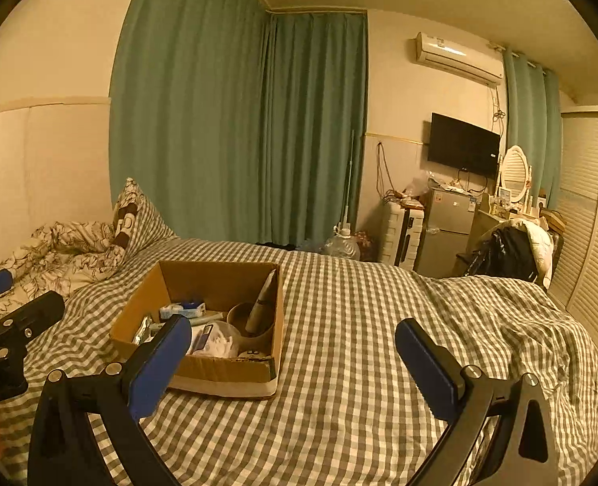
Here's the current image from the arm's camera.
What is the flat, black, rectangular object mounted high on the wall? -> A television.
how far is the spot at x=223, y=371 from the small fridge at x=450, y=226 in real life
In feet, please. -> About 6.1 feet
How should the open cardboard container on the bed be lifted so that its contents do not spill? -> Keep it level and support its base.
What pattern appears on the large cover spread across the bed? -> The cover has a dark and white checked pattern.
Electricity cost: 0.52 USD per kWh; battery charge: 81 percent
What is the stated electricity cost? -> The stated electricity cost is 0.52 USD per kWh.
